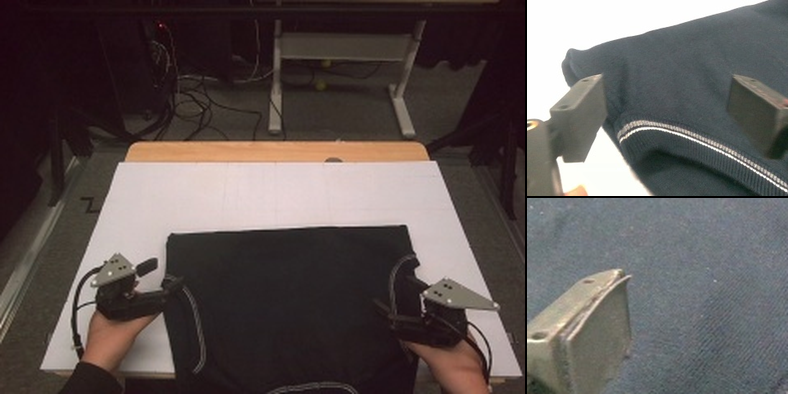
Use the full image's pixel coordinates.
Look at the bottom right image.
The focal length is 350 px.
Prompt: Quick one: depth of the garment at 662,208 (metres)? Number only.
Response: 0.218

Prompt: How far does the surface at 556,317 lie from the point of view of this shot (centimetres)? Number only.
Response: 8.0

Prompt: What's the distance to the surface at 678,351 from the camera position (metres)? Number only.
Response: 0.148

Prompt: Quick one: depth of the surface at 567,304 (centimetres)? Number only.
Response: 8.4

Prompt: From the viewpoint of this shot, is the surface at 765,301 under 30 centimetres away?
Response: yes

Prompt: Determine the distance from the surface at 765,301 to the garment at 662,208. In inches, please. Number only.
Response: 3.9

